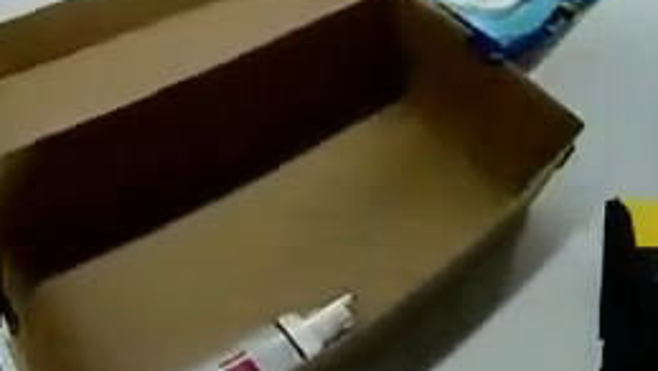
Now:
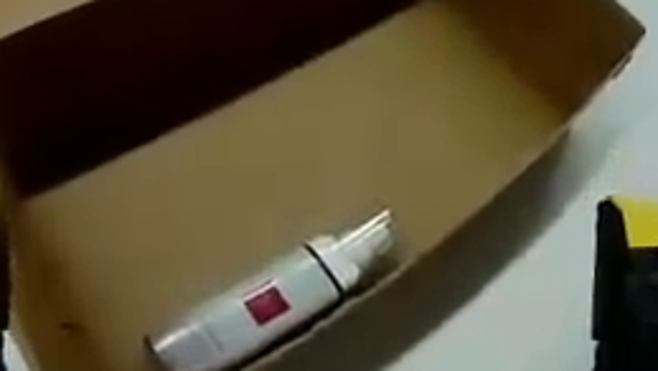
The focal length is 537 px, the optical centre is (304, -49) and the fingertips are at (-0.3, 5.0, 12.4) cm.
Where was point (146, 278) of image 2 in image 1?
[138, 348]
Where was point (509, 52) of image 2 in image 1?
[462, 149]
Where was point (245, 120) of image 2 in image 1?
[229, 217]
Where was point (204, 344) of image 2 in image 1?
out of view
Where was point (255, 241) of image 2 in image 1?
[234, 319]
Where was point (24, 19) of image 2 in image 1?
[35, 132]
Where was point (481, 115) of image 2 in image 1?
[435, 208]
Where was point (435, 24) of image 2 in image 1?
[397, 126]
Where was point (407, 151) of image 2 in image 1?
[369, 240]
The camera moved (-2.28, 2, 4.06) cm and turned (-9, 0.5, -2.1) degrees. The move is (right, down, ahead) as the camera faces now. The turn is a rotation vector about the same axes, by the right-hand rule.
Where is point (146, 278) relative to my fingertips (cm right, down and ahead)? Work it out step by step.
Same point in image 1: (138, 348)
Lens distortion: too large to triangulate
Estimated depth ~ 20.4 cm
Right of the camera ~ -7.2 cm
Down from the camera ~ 14.8 cm
Offset = (right, down, depth) - fingertips = (-7.2, 14.8, 20.4) - (-0.3, 5.0, 12.4) = (-6.9, 9.8, 8.0) cm
Would the fingertips close on that exact spot? no
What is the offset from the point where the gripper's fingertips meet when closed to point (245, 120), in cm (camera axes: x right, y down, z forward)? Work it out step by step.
Same point in image 1: (229, 217)
Lens distortion: too large to triangulate
Estimated depth ~ 27.2 cm
Right of the camera ~ -3.1 cm
Down from the camera ~ 8.9 cm
Offset = (right, down, depth) - fingertips = (-3.1, 8.9, 27.2) - (-0.3, 5.0, 12.4) = (-2.8, 3.9, 14.8) cm
Would the fingertips close on that exact spot? no
